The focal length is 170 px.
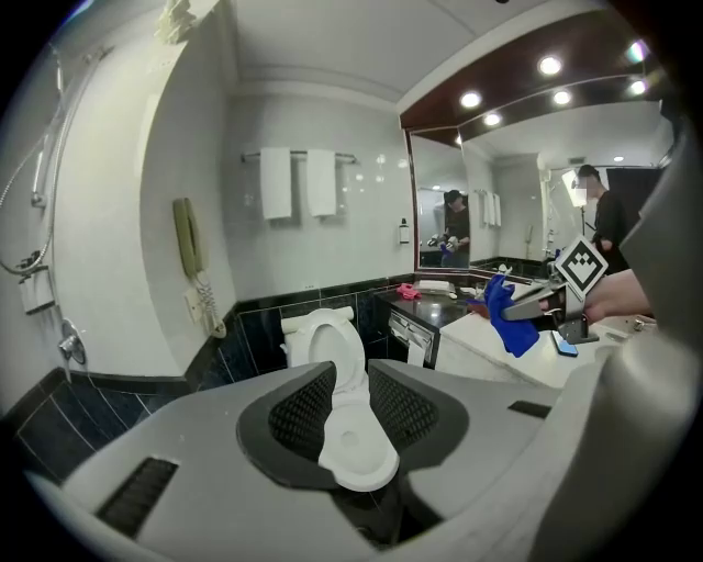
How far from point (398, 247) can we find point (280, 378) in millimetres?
1102

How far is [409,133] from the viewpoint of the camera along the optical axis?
3.073ft

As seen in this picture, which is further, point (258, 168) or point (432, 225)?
point (432, 225)

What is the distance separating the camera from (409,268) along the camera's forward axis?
45.39 inches

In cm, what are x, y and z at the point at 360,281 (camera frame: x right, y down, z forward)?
(7.1, 1.2, 102.8)

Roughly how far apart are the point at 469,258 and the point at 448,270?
169 mm

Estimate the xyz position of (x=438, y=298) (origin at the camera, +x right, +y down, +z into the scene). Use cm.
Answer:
(52.1, 10.7, 90.0)

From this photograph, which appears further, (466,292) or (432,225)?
(432,225)

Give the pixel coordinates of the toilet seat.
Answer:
(354, 456)

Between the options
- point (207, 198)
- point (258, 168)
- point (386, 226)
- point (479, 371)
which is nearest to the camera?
point (479, 371)

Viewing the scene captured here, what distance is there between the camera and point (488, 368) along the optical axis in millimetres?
410

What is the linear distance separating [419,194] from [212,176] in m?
1.209

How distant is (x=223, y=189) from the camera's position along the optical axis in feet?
2.125

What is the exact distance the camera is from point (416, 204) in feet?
3.470

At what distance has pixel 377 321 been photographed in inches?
42.97

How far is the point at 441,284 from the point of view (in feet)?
3.223

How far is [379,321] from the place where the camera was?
41.89 inches

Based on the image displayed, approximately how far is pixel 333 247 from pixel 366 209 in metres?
0.311
